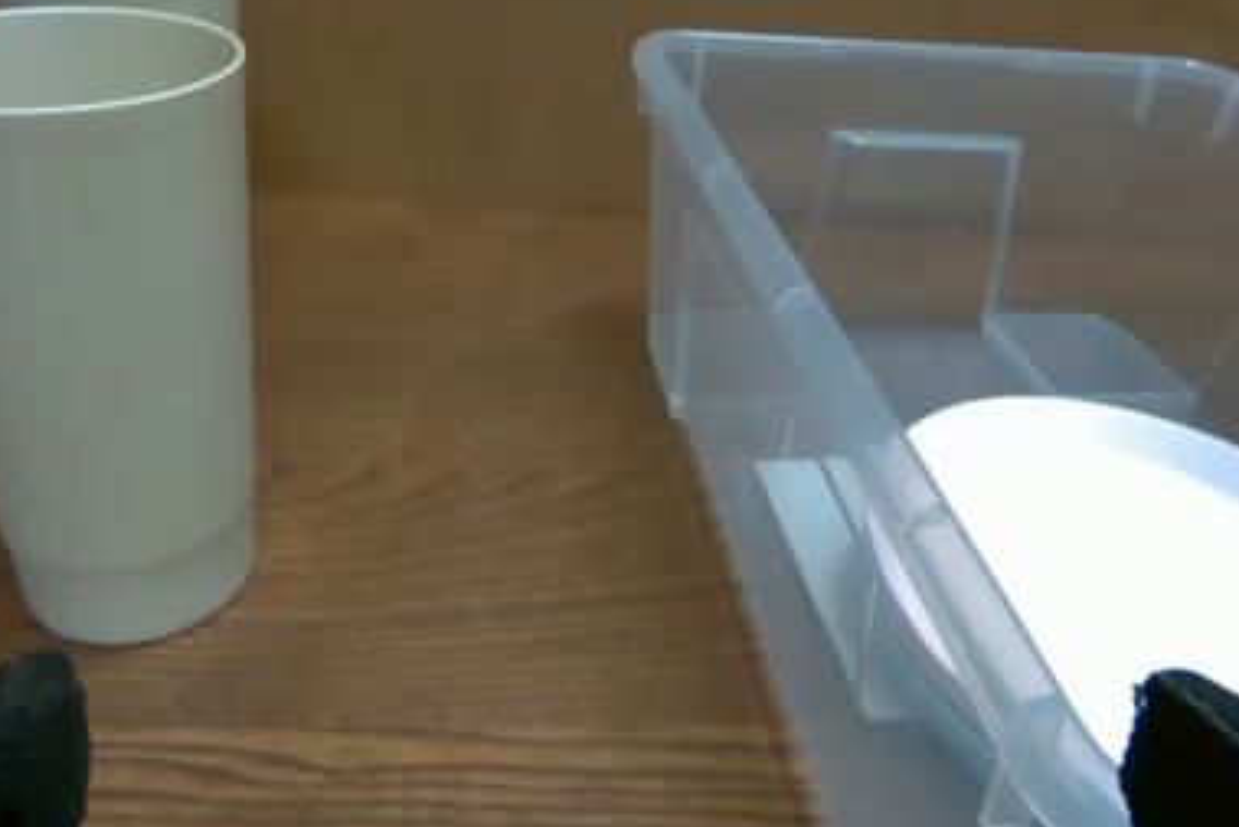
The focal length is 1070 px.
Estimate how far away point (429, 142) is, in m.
0.596
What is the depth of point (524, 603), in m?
0.341
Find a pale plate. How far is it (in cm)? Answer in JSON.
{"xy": [1175, 557], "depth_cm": 35.0}
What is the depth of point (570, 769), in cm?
28.7
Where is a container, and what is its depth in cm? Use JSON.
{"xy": [972, 223], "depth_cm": 49.3}
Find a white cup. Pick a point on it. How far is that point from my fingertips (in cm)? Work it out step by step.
Where the fingertips would meet: at (605, 706), depth ≈ 9.5 cm
White cup: at (47, 116), depth ≈ 22.3 cm
Ahead = object depth - fingertip depth = 22.3 - 9.5 = 12.8 cm
Right of the fingertips ≈ -11.9 cm
Down from the fingertips ≈ -7.9 cm
Distance = sqrt(ahead^2 + right^2 + down^2) = sqrt(12.8^2 + (-11.9)^2 + (-7.9)^2) = 19.2 cm
